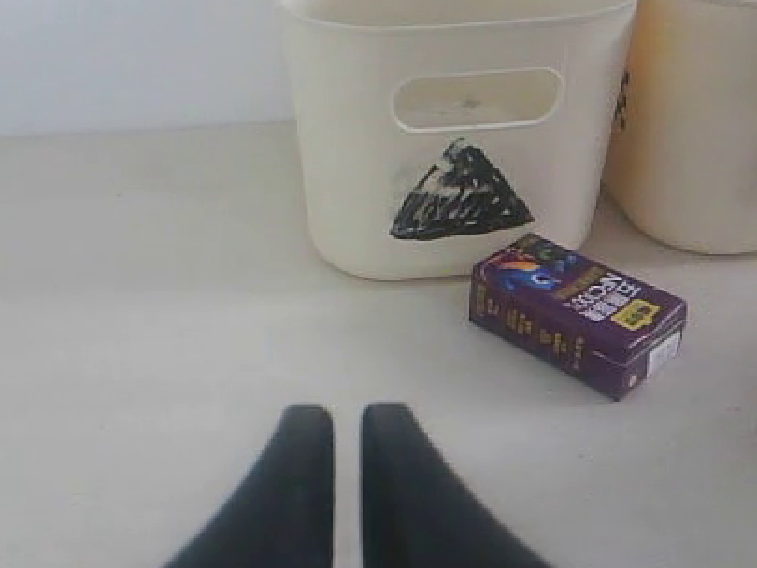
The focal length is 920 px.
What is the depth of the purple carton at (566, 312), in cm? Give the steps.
Actual size ≈ 9.4 cm
Edge pixels: (475, 271), (670, 359)
Size in pixels = √((670 - 475)² + (359 - 271)²) = 214 px
Distance from the camera = focal length · actual size / size in pixels = 920 · 9.4 / 214 = 40.4 cm
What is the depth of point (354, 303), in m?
0.471
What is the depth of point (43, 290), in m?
0.489
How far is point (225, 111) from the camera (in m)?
0.671
